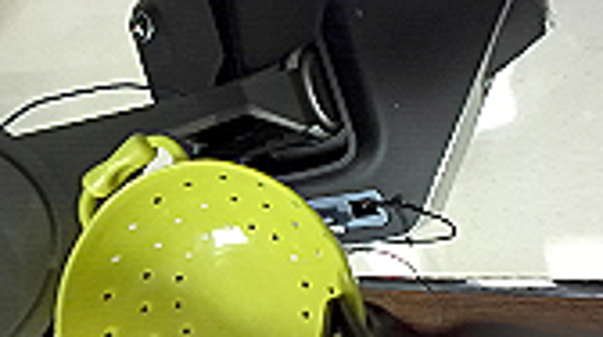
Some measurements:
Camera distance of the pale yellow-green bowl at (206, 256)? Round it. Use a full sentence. The camera sees the pale yellow-green bowl at (206, 256) at a depth of 16 centimetres.
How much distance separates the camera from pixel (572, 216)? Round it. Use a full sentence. From where the picture was taken, pixel (572, 216) is about 64 centimetres away.
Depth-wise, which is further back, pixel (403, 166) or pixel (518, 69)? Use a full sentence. Seen from the camera, of pixel (403, 166) and pixel (518, 69) the further one is pixel (518, 69).
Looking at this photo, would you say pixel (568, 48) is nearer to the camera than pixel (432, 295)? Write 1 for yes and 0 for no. 1
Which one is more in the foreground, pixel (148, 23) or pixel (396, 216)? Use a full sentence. Between pixel (148, 23) and pixel (396, 216), the one more in the foreground is pixel (396, 216).
